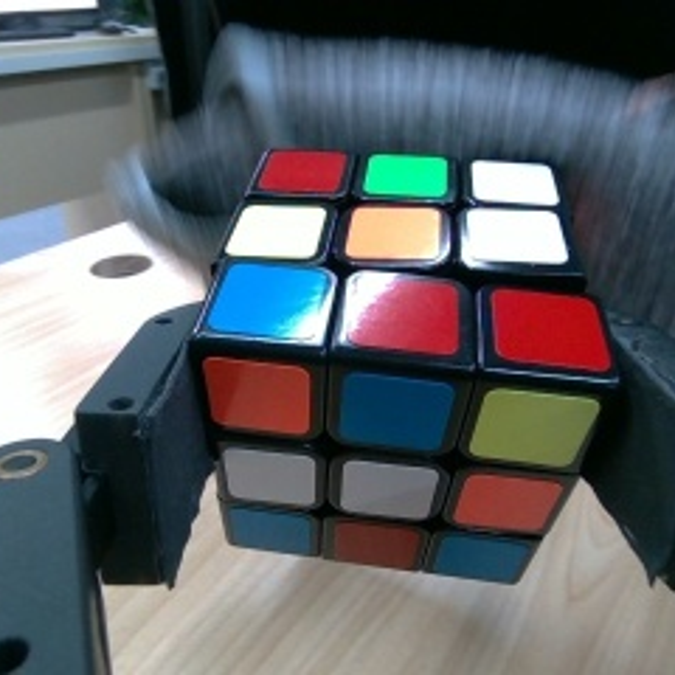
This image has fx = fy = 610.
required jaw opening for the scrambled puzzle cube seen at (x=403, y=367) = 59 millimeters
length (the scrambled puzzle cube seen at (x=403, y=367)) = 85 millimeters
